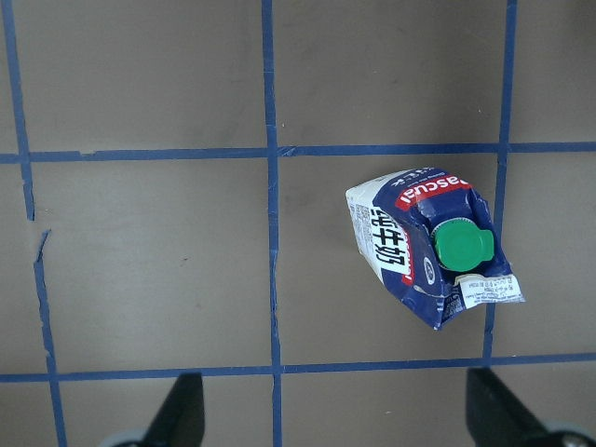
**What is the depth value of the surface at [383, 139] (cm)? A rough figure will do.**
44

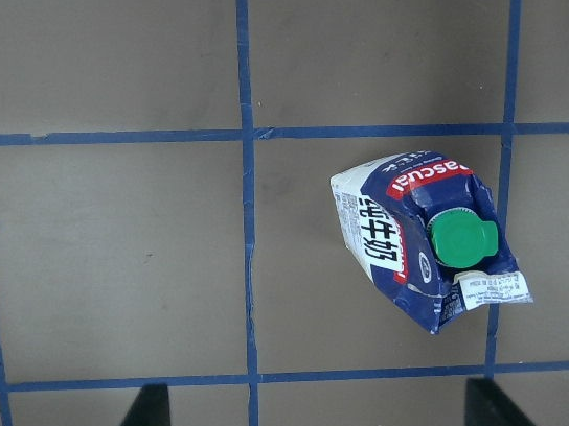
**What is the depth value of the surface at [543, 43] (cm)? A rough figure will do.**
43

